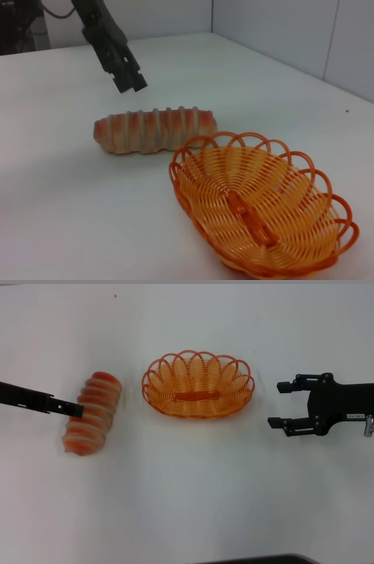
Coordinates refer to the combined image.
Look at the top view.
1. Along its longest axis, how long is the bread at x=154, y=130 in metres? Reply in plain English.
0.144 m end to end.
